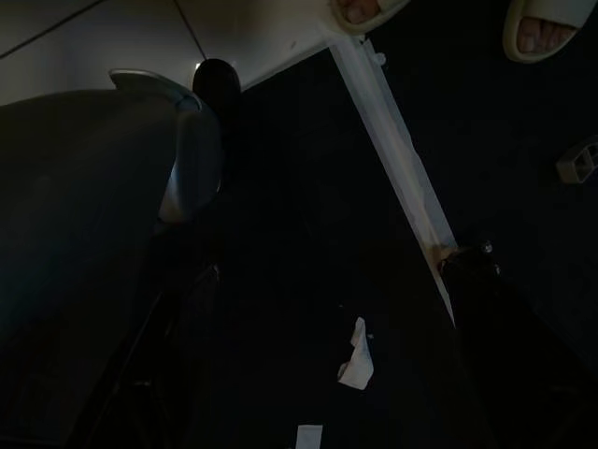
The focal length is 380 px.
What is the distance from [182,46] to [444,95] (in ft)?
1.185

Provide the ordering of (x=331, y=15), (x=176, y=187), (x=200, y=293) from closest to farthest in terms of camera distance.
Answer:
1. (x=200, y=293)
2. (x=176, y=187)
3. (x=331, y=15)

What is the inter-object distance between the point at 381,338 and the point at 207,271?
1.851ft

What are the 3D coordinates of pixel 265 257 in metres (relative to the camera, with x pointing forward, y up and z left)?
(0.593, -0.054, 0.051)

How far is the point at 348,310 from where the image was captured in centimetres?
60.8

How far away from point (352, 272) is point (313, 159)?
0.185m

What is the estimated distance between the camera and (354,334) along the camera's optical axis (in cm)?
61.6

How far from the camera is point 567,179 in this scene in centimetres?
53.0

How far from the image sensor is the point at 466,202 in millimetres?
556

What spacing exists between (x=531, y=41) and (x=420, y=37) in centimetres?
13.3

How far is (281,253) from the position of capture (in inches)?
23.28

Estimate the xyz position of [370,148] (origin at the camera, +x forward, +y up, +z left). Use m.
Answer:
(0.552, 0.108, -0.105)

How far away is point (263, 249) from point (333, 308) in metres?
0.146

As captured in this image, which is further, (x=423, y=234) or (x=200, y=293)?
(x=423, y=234)

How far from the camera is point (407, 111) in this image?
0.523 metres

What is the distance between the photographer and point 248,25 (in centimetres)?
49.8

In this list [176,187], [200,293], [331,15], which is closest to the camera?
[200,293]

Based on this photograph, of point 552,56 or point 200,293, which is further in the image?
point 552,56

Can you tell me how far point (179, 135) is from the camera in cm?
21.7

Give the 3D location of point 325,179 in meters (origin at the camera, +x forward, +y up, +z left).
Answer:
(0.566, 0.065, -0.040)

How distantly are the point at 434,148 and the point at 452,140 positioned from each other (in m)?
0.026

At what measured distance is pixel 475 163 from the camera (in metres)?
0.541
